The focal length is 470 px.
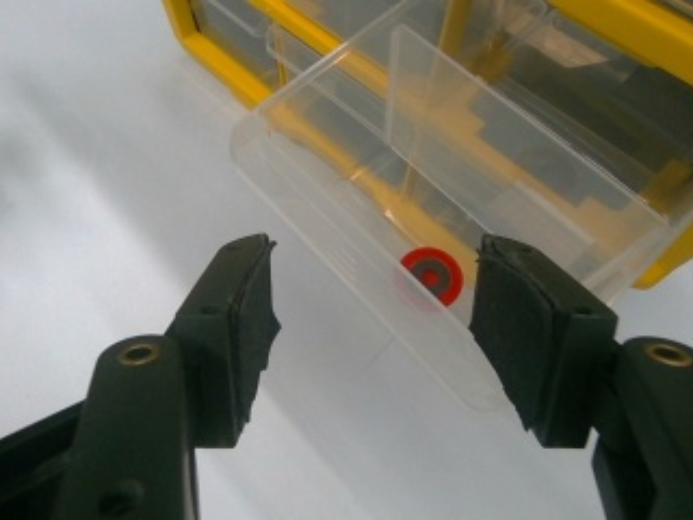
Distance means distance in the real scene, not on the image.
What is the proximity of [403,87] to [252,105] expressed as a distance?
22.4 cm

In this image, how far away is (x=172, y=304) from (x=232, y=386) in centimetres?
27.2

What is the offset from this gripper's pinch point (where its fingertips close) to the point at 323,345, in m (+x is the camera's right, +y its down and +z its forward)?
(-0.022, 0.052, 0.207)

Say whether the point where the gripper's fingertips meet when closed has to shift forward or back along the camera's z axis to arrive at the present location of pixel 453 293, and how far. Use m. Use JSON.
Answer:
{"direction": "forward", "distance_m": 0.095}

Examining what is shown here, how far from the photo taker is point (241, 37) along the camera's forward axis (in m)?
0.350

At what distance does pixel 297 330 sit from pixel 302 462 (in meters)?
0.084

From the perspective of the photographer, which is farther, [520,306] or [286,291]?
[286,291]

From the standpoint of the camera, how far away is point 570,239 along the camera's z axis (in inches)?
6.98

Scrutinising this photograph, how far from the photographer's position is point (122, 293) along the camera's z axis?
13.02 inches

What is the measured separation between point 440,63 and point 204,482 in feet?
0.867

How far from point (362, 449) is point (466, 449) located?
2.55 inches

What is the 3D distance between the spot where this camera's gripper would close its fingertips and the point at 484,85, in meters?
0.093

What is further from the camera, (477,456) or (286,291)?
(286,291)

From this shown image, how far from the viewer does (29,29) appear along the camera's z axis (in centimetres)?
43.3

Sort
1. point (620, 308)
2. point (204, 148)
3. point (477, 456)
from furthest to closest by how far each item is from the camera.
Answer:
1. point (204, 148)
2. point (620, 308)
3. point (477, 456)

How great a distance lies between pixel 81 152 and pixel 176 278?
0.145m

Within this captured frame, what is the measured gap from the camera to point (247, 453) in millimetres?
291

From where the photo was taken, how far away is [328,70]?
166mm

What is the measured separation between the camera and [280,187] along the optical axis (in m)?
0.148

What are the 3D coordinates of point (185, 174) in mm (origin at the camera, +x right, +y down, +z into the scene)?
(-129, -68, 372)

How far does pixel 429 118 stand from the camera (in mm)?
196

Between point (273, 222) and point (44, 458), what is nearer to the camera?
point (44, 458)

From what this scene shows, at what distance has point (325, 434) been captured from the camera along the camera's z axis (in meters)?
0.297

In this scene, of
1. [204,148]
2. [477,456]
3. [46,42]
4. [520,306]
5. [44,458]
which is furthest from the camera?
[46,42]

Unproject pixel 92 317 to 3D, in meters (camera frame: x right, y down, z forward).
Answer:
(-0.177, 0.040, 0.323)

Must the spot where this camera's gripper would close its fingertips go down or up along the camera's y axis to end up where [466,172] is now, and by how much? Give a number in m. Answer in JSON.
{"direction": "up", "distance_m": 0.044}

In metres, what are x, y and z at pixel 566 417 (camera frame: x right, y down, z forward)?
(0.037, 0.026, 0.079)
